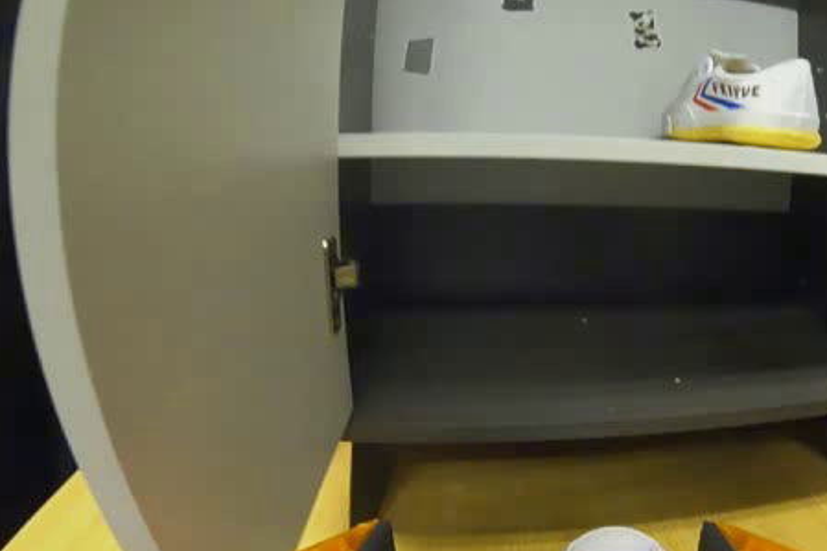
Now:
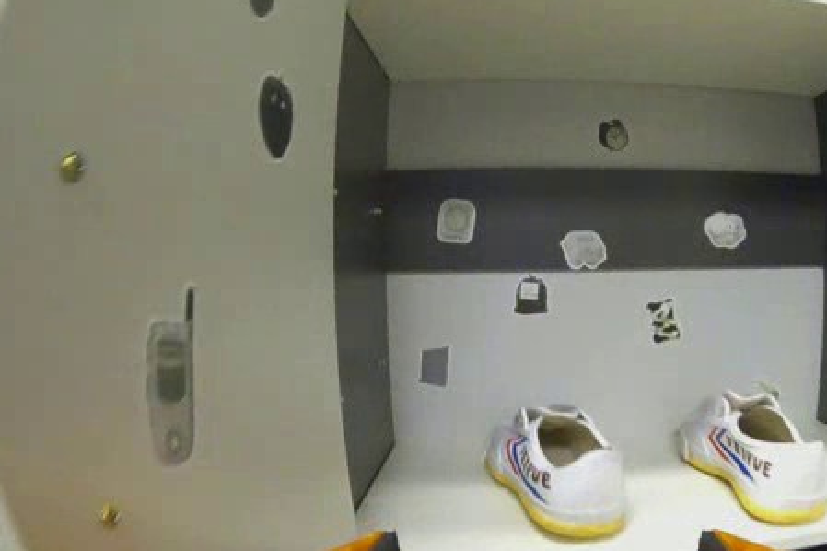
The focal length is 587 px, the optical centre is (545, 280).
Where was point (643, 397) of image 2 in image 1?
[626, 90]
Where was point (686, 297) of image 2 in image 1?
[667, 12]
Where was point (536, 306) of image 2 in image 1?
[523, 5]
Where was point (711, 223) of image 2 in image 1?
out of view
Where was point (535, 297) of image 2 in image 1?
out of view
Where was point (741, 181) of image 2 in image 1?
out of view
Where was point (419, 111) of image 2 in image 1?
out of view
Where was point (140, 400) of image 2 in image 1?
out of view
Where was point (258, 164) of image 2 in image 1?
out of view
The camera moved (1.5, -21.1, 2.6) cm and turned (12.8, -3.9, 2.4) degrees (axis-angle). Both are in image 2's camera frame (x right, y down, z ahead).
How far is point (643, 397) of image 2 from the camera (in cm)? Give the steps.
Same point in image 1: (626, 90)
Lens distortion: too large to triangulate
Depth by eye ~ 58.9 cm
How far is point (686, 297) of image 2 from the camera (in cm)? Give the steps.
Same point in image 1: (667, 12)
Lens distortion: too large to triangulate
Depth by eye ~ 58.2 cm
